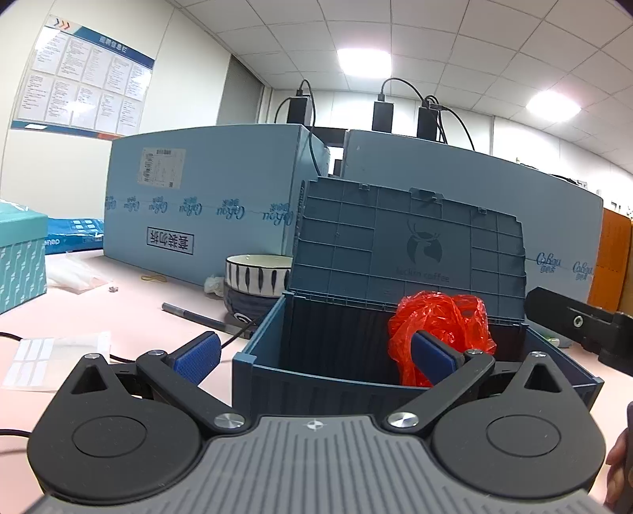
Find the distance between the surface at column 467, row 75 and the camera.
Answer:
approx. 91.9in
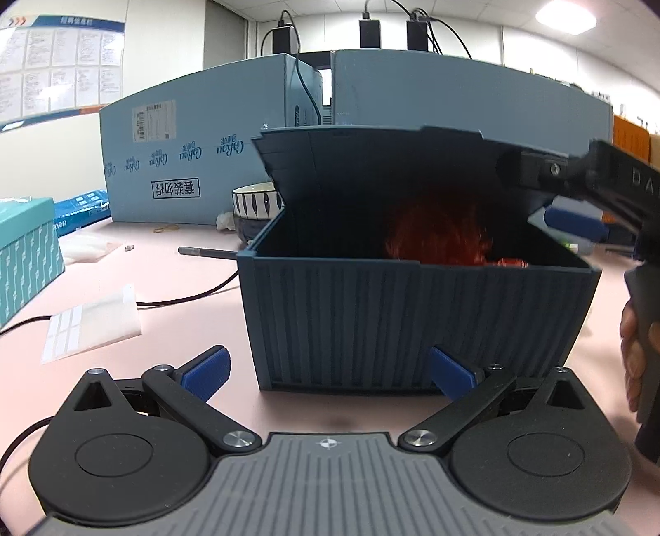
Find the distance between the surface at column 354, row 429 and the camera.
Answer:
approx. 6.1in
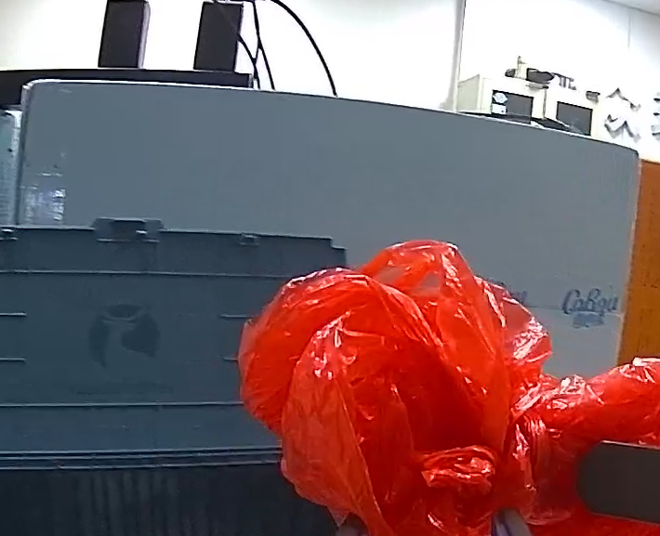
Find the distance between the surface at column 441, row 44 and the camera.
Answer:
approx. 156.2in
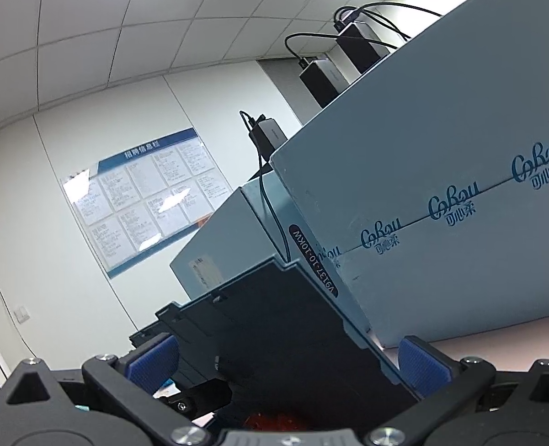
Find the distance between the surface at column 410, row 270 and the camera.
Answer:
approx. 12.1in
